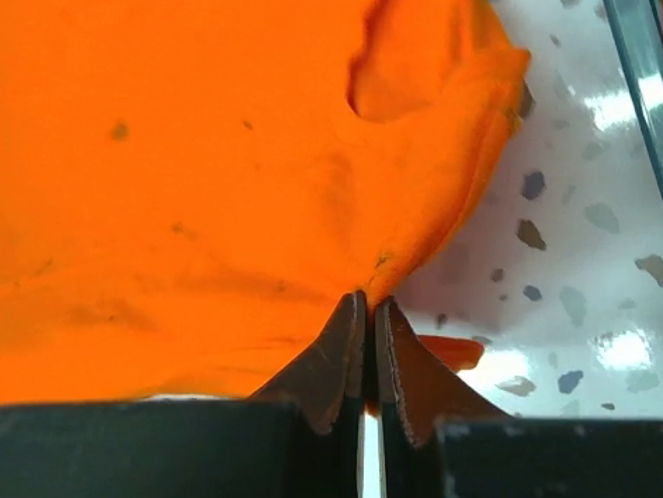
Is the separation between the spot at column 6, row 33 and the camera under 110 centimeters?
Yes
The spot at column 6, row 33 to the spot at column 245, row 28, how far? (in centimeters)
27.4 centimeters
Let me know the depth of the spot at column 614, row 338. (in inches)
10.4 inches
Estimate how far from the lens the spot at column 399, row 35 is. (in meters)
0.296 meters
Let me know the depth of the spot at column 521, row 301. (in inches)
11.4 inches
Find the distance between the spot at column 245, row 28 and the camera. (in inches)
14.0 inches
